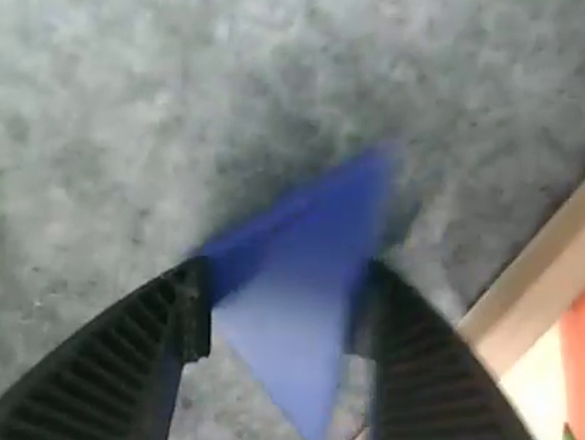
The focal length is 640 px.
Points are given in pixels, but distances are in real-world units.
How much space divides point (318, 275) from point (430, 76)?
0.128 feet

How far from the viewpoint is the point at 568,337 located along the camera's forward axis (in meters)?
0.126

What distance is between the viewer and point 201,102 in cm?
10.9

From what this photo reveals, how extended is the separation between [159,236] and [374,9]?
0.057 meters

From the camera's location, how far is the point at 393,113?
111mm

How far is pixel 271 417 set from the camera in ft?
0.465

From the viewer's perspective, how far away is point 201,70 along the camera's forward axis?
0.107m

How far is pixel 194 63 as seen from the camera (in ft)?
0.349

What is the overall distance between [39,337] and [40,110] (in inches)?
1.93

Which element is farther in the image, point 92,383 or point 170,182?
point 170,182

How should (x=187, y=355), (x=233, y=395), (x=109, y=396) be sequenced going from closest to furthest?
(x=109, y=396) < (x=187, y=355) < (x=233, y=395)

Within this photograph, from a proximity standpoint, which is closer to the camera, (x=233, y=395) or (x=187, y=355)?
(x=187, y=355)

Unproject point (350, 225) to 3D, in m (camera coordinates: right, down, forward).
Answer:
(0.010, 0.001, 0.110)

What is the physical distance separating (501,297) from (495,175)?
0.024m

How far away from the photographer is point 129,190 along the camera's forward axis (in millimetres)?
117

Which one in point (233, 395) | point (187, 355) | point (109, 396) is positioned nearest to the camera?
point (109, 396)

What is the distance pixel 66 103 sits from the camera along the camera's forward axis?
0.109 m

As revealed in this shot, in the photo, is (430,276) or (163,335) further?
(430,276)

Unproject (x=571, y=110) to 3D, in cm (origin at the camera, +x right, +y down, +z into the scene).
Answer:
(4.8, -1.9, 11.2)

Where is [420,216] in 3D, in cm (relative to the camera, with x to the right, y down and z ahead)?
(2.4, -0.1, 12.0)

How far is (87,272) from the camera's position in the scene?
125 mm

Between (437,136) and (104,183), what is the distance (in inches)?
2.37
